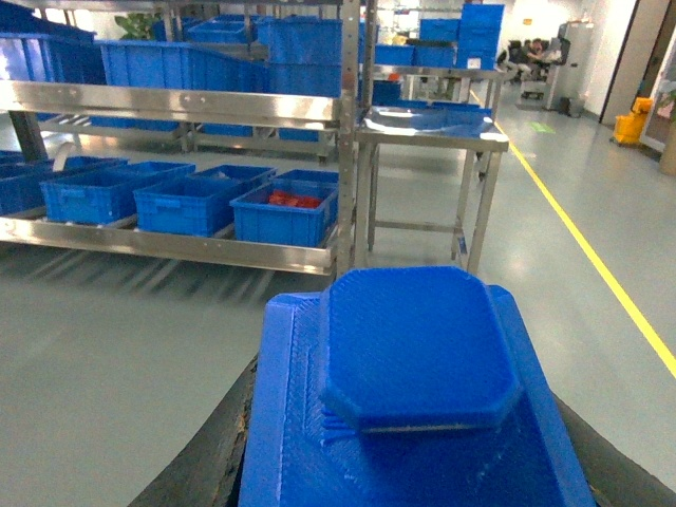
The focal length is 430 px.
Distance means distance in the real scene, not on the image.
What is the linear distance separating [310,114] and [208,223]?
0.64 m

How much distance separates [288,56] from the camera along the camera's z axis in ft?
5.92

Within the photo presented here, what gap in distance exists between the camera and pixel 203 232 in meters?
1.73

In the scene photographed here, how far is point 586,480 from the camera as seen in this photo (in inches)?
2.44

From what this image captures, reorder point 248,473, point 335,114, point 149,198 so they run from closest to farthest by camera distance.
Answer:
point 248,473 → point 335,114 → point 149,198

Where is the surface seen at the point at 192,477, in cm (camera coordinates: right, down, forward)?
(-2.2, 3.1, 6.1)

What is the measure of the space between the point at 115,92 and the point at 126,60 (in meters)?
0.12

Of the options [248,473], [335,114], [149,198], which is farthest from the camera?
[149,198]

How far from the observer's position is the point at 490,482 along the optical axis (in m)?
0.06

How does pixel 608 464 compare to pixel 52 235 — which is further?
pixel 52 235

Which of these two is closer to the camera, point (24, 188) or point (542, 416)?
point (542, 416)

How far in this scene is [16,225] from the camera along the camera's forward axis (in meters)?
1.77

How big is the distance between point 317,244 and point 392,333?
1627 mm

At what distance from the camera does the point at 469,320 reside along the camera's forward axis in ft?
0.22

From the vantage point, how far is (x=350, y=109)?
1.47 meters

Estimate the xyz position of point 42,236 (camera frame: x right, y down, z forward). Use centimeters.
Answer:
(-127.9, -11.6, 177.9)

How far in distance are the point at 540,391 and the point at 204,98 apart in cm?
155.1

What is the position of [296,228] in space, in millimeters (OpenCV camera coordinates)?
(-199, -134, 1637)

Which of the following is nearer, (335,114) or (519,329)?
(519,329)

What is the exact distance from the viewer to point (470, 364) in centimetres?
6.2

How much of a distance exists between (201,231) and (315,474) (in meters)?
1.77

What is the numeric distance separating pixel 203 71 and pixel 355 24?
1.948 feet

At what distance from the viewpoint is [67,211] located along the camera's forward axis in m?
1.80
